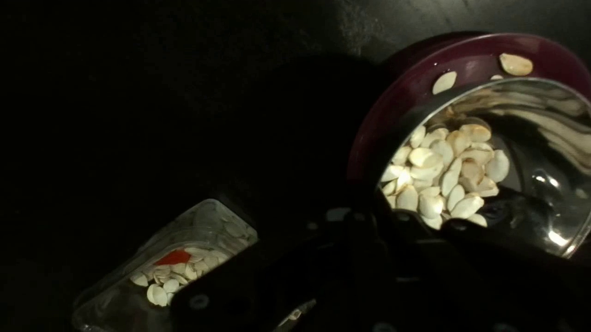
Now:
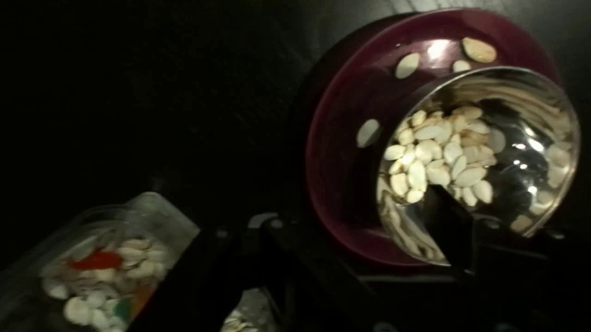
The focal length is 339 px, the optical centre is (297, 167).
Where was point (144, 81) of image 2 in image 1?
[202, 108]
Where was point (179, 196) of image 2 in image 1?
[233, 200]
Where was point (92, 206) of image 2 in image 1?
[161, 211]
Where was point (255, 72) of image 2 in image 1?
[299, 95]
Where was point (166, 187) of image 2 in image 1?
[222, 194]
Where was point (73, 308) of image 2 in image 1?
[153, 293]
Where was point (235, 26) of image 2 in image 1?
[281, 55]
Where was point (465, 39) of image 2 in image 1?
[503, 55]
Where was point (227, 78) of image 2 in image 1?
[274, 101]
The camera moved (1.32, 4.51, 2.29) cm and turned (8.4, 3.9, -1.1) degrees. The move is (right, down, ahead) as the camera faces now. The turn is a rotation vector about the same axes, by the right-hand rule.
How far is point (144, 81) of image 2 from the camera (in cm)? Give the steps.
Same point in image 1: (202, 108)
Lens distortion: small
With the camera's turn undone = (202, 108) rotated by (-8.4, -3.9, 1.1) degrees = (179, 156)
Shift in y = 156 − 81 = 75 px
Pixels from centre = 156 − 167 = -11 px
Depth = (focal length × move down − pixels from centre × move ahead) ÷ shift = (339 × 4.51 − (-11) × 2.29) ÷ 75 = (1528.89 − (-25.19)) ÷ 75 = 1554.08 ÷ 75 = 20.7 cm
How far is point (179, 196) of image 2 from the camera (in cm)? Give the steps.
Same point in image 1: (233, 200)
Lens distortion: small
With the camera's turn undone = (233, 200) rotated by (-8.4, -3.9, 1.1) degrees = (206, 251)
Shift in y = 251 − 196 = 55 px
Pixels from centre = 251 − 167 = 84 px
Depth = (focal length × move down − pixels from centre × move ahead) ÷ shift = (339 × 4.51 − 84 × 2.29) ÷ 55 = (1528.89 − 192.36) ÷ 55 = 1336.53 ÷ 55 = 24.3 cm
